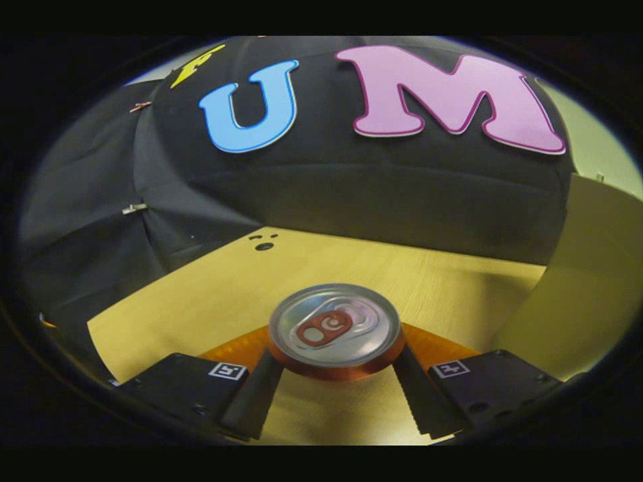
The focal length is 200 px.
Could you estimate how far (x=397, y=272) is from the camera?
405mm

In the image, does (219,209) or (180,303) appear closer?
(180,303)

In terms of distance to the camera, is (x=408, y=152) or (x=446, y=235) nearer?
(x=408, y=152)

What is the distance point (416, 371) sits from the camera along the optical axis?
0.070 meters

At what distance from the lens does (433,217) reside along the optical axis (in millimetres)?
388

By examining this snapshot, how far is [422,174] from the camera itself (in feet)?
1.061

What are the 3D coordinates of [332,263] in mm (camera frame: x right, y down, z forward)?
(25, 57, 460)

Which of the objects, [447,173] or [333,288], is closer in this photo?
[333,288]

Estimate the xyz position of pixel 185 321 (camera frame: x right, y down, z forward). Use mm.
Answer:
(-279, 172, 298)

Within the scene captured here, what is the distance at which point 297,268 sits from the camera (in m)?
0.451

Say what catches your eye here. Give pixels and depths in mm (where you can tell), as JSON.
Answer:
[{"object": "bin wall", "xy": [583, 281]}, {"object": "pop can", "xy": [335, 331], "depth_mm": 95}]

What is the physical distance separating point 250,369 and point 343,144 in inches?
16.08

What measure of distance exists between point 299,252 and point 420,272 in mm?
297

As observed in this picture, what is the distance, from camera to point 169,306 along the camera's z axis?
335 mm

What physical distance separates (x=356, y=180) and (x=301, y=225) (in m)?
0.247

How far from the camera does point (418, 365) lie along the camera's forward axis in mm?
73

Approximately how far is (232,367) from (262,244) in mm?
523

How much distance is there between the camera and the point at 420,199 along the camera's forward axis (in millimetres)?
370
